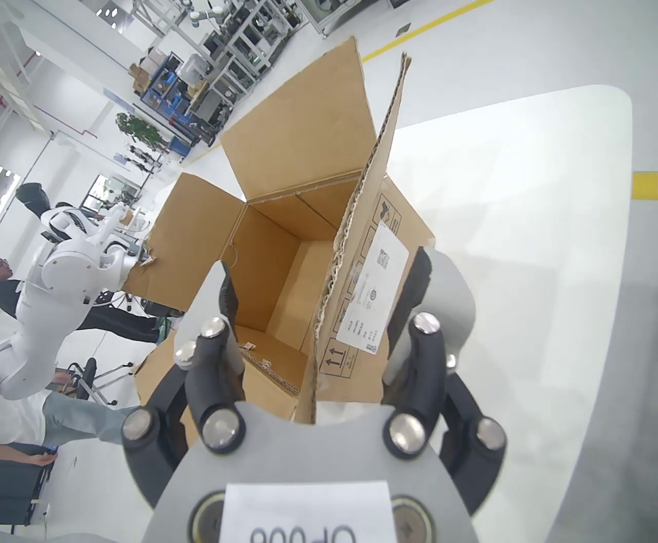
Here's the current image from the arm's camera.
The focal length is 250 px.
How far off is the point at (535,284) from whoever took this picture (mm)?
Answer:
254
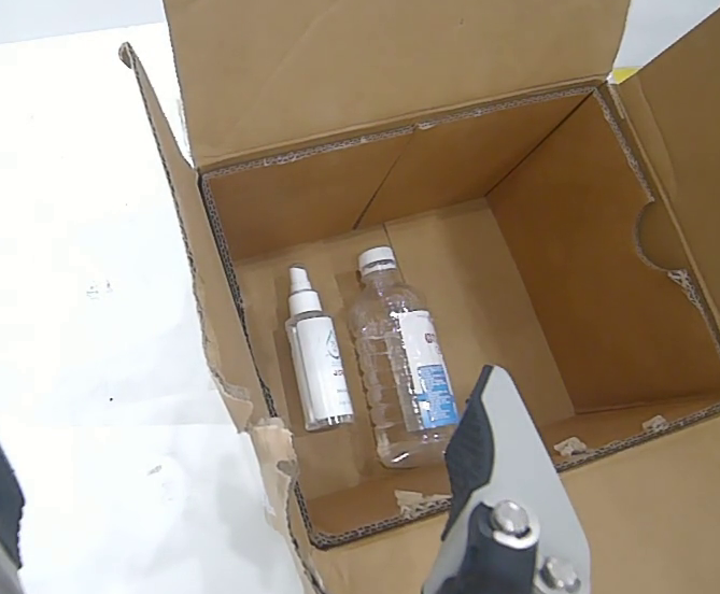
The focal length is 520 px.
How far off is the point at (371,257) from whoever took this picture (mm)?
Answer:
458
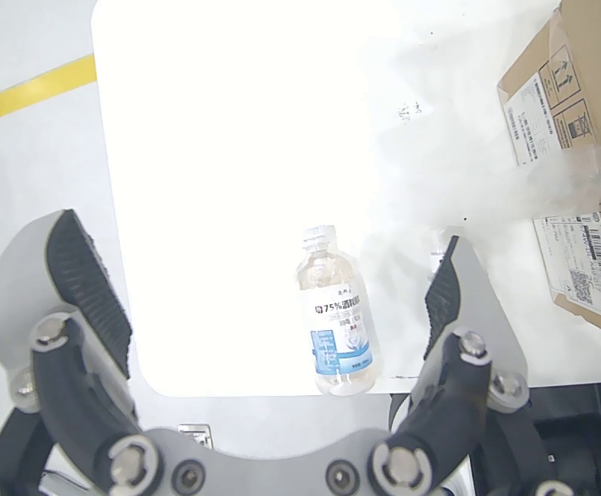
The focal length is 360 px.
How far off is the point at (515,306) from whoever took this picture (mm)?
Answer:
400
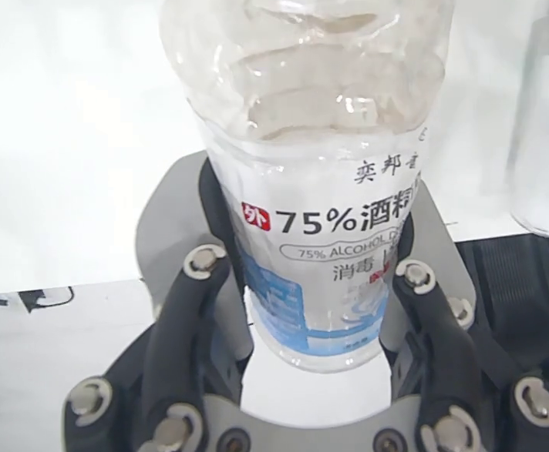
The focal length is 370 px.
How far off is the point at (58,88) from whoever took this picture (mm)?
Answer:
163
